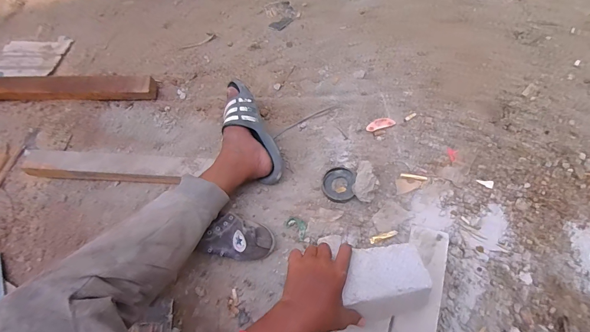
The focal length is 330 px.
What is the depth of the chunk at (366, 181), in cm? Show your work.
Endpoints: (369, 161), (360, 201)
Real size ≈ 9.0 cm
Size in the image = √((369 − 360)² + (201 − 161)²) = 41 px
Depth = focal length × real size ÷ size in the image = 330 × 9.0 ÷ 41 = 72.4 cm
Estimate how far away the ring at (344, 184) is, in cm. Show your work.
Endpoints: (339, 166), (339, 202)
Real size ≈ 8.3 cm
Size in the image = 202 − 166 = 36 px
Depth = focal length × real size ÷ size in the image = 330 × 8.3 ÷ 36 = 76.1 cm
